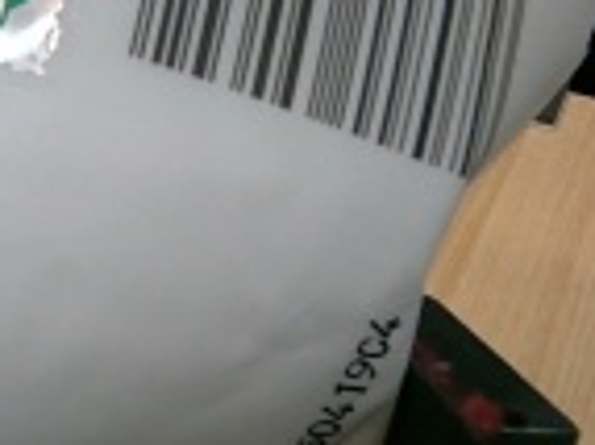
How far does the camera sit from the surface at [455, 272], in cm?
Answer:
~27.2 cm.
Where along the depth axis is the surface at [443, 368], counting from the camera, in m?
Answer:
~0.083 m.
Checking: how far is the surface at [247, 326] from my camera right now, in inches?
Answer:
~2.7 in.
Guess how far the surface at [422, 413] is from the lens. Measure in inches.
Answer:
~3.1 in.
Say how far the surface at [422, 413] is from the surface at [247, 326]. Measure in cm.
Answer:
~2.0 cm.
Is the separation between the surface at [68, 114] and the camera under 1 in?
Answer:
No.
